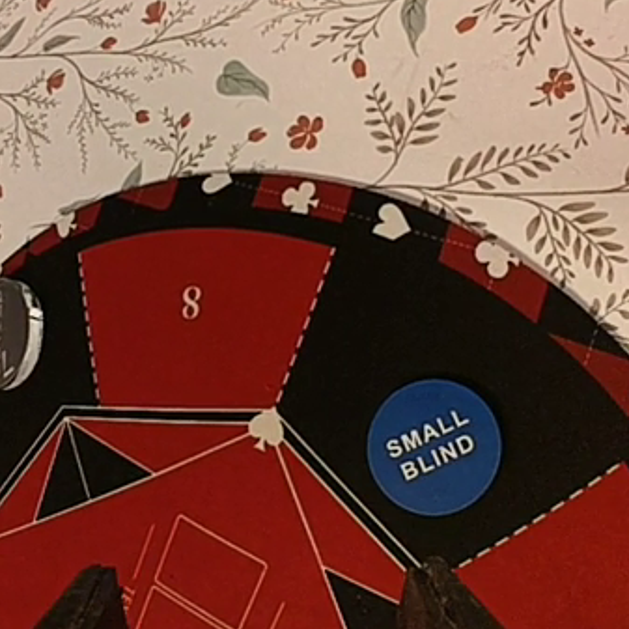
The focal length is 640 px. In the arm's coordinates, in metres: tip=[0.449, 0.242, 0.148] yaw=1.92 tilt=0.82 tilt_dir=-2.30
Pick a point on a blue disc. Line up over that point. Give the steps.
Blue disc: pixel (433, 443)
Spot straight below the gripper: (432, 499)
Error right in the image ≈ 0.001 m
Error up in the image ≈ 0.020 m
Image right, in the arm's axes = (cos(yaw), sin(yaw)) = (cos(1.92), sin(1.92)) = (-0.342, 0.940)
Image up, in the arm's axes = (-sin(yaw), cos(yaw)) = (-0.940, -0.342)
Move = error right · image right + error up · image up = 0.001 · (-0.342, 0.940) + 0.020 · (-0.940, -0.342) = (-0.019, -0.006) m
Goal = tip + move = (0.449, 0.242) + (-0.019, -0.006) = (0.430, 0.236) m
Distance to move = √((-0.019)² + (-0.006)²) = 0.01992 m
Lined up already (within 0.02 m)? 0.01992 < 0.02, so yes
